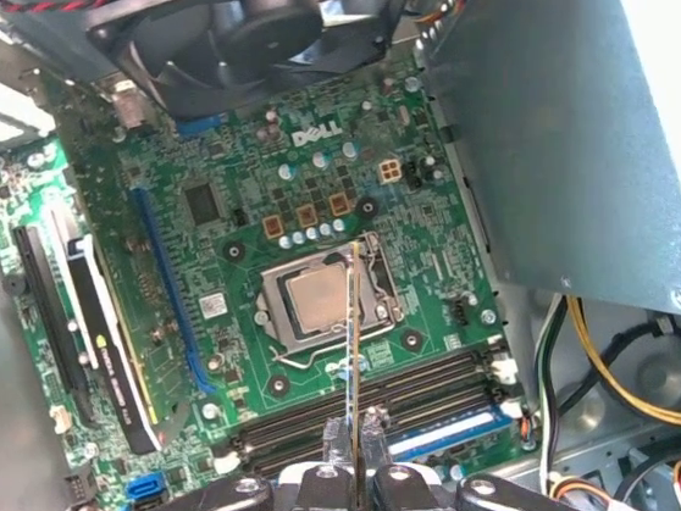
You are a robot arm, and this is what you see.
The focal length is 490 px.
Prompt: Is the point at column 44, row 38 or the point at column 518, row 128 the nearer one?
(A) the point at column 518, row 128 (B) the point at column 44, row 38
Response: B

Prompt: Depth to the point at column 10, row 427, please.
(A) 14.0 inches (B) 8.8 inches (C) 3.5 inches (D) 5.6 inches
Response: B

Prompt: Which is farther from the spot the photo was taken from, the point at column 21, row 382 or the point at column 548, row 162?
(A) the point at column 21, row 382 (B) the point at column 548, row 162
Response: A

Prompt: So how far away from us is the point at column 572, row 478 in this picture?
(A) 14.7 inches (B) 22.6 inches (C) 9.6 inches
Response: C

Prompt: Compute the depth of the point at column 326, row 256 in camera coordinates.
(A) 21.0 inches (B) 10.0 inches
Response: B

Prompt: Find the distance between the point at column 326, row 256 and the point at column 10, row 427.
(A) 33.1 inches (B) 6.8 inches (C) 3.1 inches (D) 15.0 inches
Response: B

